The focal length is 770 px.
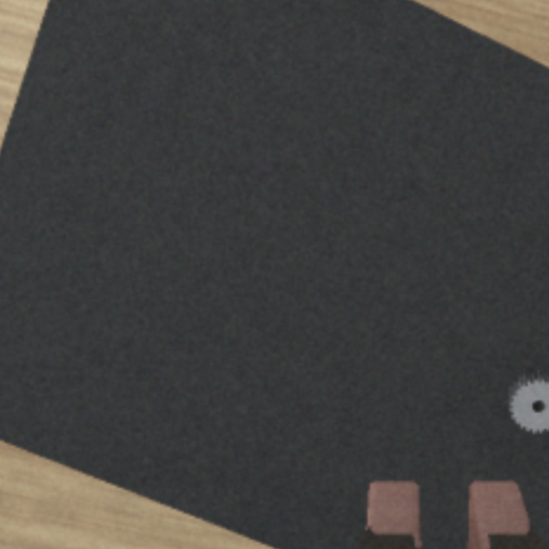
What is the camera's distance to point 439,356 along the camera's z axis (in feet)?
1.392

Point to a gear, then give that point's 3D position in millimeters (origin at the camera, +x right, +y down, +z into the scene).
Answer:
(545, 404), at (151, 73, 408)

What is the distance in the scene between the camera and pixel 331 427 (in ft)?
1.458

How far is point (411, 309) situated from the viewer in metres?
0.420

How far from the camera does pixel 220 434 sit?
0.456 metres
